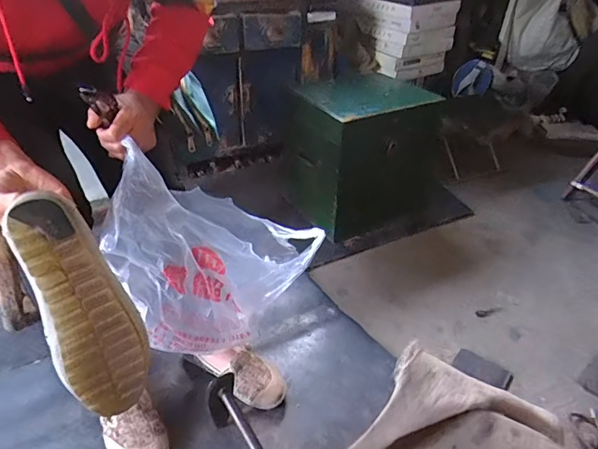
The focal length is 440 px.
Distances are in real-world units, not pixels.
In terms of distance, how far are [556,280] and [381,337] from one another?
47.0 cm

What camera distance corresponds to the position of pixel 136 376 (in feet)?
1.55

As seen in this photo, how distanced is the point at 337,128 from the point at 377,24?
0.55m

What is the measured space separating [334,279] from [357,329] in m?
0.17

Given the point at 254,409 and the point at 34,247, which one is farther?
the point at 254,409

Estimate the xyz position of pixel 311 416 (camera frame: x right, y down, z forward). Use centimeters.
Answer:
(2.3, 36.0, 83.2)

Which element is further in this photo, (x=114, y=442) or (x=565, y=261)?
(x=565, y=261)

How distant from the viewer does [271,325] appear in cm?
101.0

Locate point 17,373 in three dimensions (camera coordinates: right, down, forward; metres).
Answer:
(-0.555, 0.294, 0.872)

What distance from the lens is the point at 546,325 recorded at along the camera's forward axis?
0.98 m

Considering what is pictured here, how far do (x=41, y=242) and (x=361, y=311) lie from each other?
762 mm

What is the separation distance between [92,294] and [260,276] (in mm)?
342

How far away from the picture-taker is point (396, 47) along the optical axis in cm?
141.8

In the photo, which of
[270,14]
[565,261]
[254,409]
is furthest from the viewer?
[270,14]

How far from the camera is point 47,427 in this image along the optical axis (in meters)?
0.80

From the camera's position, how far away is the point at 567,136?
155.1 cm

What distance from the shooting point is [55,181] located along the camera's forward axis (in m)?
0.51

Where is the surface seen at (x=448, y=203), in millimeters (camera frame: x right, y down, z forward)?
(462, -66, 1369)

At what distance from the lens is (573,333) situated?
95.4 cm

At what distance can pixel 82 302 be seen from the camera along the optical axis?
0.44 meters

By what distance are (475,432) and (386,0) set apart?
1.31 m

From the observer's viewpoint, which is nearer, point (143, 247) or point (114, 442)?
point (143, 247)

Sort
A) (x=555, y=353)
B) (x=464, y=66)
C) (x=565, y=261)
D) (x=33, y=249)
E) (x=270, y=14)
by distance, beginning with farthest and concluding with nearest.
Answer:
(x=464, y=66)
(x=270, y=14)
(x=565, y=261)
(x=555, y=353)
(x=33, y=249)
